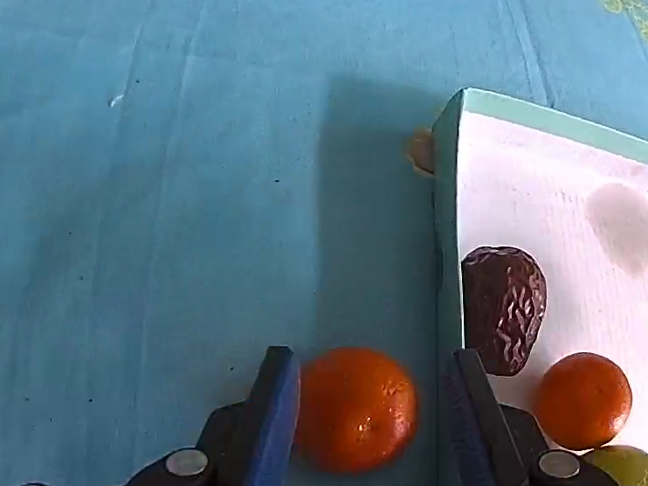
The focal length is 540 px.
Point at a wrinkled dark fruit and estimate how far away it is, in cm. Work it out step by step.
Location: (505, 285)
Endpoints: (504, 247), (504, 375)
Span in the image = 375 - 247 = 128 px
True span: about 4.5 cm
Distance from the camera = focal length * true span / span in the image = 540 * 4.5 / 128 = 19.0 cm
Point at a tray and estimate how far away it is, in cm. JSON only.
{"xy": [641, 233], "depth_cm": 25.4}
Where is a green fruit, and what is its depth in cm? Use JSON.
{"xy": [630, 467], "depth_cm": 15.4}
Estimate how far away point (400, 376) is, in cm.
15.0
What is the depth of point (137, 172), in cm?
18.3
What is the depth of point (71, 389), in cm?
14.3
